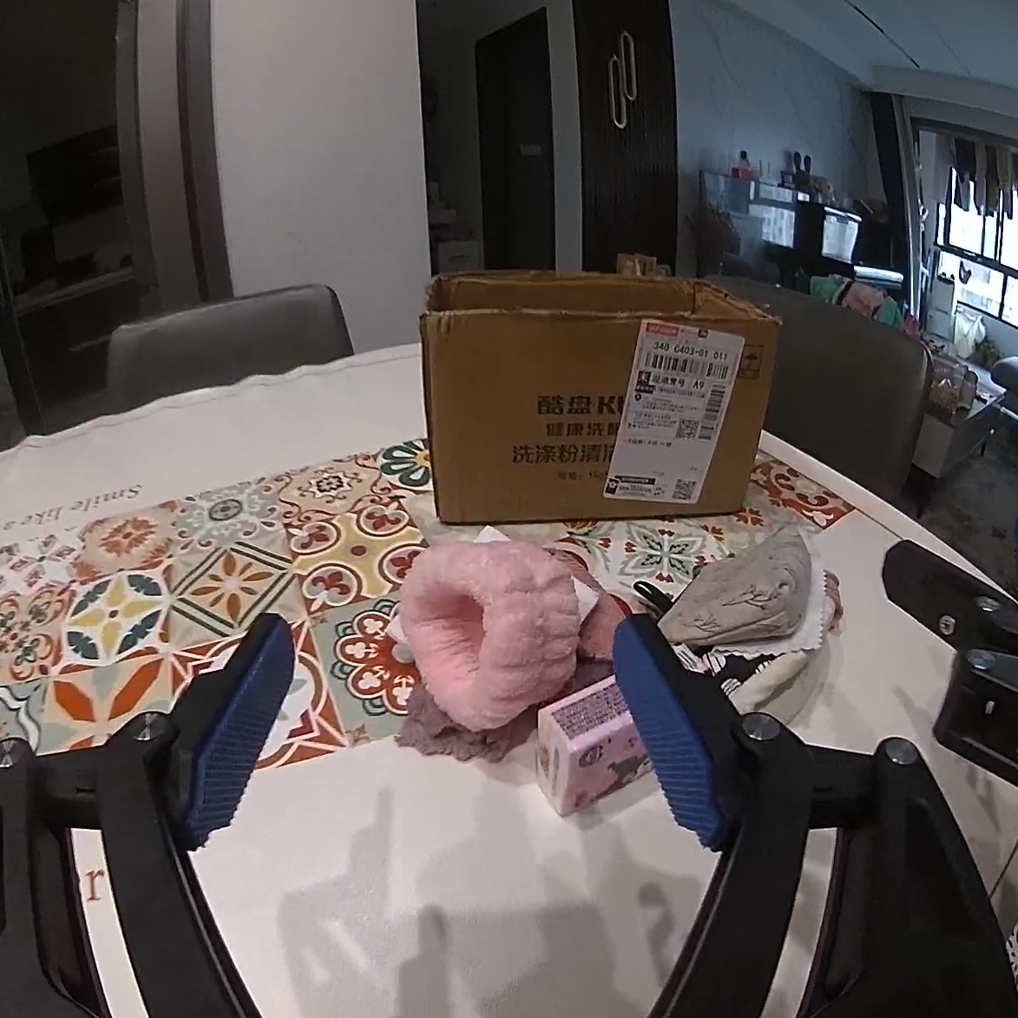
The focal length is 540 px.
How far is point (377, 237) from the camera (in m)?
1.414
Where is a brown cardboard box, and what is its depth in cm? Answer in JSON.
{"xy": [514, 347], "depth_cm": 30.3}
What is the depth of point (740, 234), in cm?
268.3
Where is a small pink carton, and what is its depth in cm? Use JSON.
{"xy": [591, 751], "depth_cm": 17.1}
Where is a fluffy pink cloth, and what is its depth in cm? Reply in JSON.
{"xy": [490, 614], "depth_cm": 19.2}
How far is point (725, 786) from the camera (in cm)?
6.1
